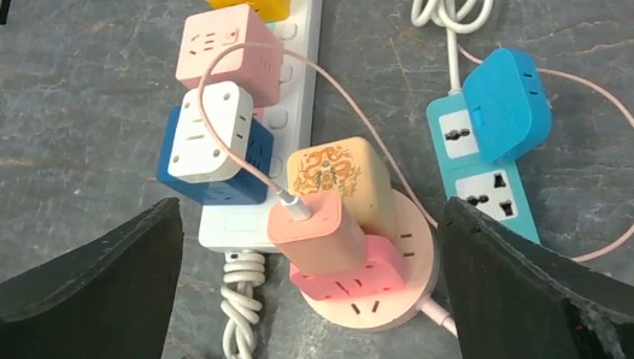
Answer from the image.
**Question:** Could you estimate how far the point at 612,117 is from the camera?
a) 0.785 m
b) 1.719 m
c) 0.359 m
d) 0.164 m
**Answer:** c)

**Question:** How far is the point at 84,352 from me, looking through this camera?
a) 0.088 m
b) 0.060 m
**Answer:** a)

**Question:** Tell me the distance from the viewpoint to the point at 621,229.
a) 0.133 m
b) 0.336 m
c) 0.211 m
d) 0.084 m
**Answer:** b)

